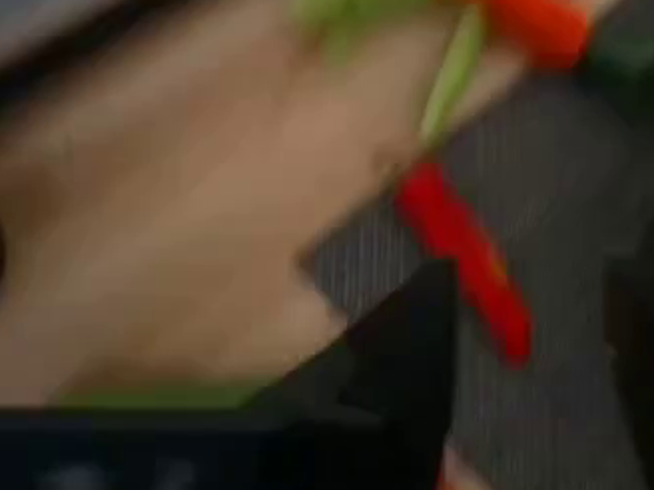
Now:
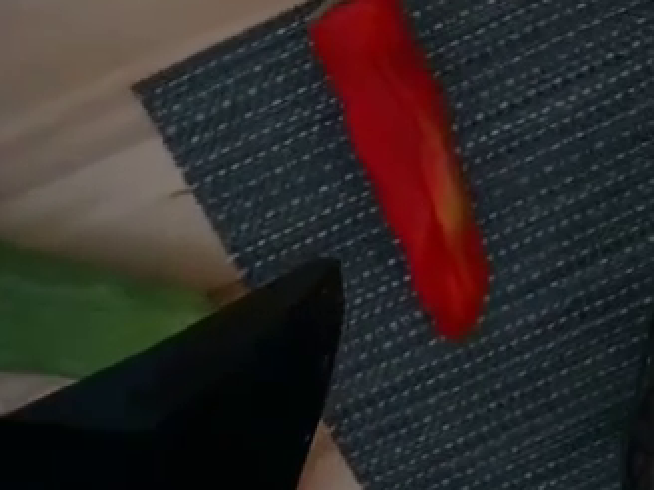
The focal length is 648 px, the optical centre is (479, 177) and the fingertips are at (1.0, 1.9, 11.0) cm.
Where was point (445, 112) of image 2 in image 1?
[481, 220]
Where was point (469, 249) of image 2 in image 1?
[517, 296]
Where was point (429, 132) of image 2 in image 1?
[478, 230]
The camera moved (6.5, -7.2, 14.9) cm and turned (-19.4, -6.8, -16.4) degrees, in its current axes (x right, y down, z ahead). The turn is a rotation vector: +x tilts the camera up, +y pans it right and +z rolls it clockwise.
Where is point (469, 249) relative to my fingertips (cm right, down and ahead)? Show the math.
In image 1: (517, 296)
Lens distortion: small
Without the rotation = (517, 296) rotated by (19.4, 6.8, 16.4) degrees = (590, 94)
Shift in y = 94 - 249 = -155 px
Pixels from centre = 94 - 177 = -83 px
Depth = (focal length × move down - pixels from centre × move ahead) / shift = (648 × (-7.2) - (-83) × 14.9) / (-155) = (-4665.6 - (-1236.7)) / (-155) = -3428.9 / (-155) = 22.1 cm
Right of the camera = (x - centre x) × depth / focal length = (469 - 479) × 22.1 / 648 = -0.3 cm
Down from the camera = (y - centre y) × depth / focal length = (249 - 177) × 22.1 / 648 = 2.5 cm
Offset = (right, down, depth) - fingertips = (-0.3, 2.5, 22.1) - (1.0, 1.9, 11.0) = (-1.3, 0.6, 11.1) cm
Between the fingers? no
